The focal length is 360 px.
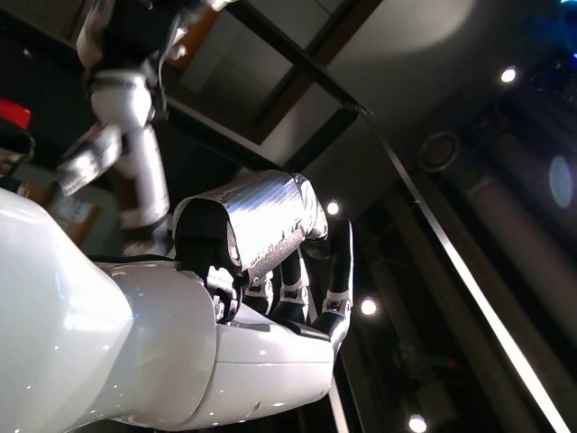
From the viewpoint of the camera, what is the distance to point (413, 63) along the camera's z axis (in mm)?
2712

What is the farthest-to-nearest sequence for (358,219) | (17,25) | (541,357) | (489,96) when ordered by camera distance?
(358,219)
(489,96)
(541,357)
(17,25)

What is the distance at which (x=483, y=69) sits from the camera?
2856 millimetres

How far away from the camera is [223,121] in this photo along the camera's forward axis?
2858 mm

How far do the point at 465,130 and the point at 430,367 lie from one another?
2145mm

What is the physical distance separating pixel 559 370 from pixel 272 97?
2.879 meters

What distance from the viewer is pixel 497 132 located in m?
3.050

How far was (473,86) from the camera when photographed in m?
2.964

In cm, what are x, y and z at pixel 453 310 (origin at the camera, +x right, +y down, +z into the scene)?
(135.3, 77.6, 296.1)

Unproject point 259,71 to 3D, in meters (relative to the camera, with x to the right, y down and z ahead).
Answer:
(-0.259, -1.167, 2.817)

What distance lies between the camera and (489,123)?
3.123 meters

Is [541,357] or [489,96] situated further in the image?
[489,96]

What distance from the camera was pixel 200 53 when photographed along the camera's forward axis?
2.646 m

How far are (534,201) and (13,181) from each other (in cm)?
422.7

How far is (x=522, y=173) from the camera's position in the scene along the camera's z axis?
111.35 inches

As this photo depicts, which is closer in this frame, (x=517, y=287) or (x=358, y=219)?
(x=517, y=287)

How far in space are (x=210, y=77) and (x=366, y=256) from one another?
232.2 centimetres

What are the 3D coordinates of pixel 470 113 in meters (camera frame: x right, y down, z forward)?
(1.603, -0.944, 3.167)

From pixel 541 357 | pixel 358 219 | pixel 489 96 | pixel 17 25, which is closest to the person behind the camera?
pixel 17 25

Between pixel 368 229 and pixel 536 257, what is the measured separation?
5.287 feet

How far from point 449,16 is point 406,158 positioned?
4.182 ft

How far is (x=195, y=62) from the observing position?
2692mm

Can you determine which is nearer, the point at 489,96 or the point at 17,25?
the point at 17,25
